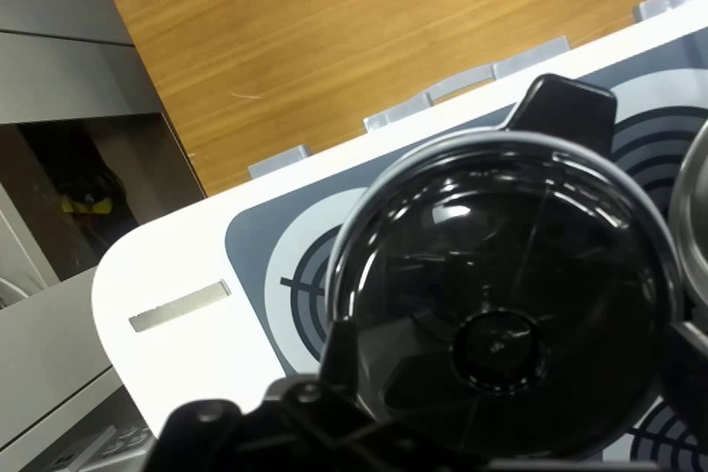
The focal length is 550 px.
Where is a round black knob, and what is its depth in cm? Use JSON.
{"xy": [500, 352], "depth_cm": 16.6}
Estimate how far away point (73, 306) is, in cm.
63.7
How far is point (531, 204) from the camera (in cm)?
16.0
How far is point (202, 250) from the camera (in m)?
0.265
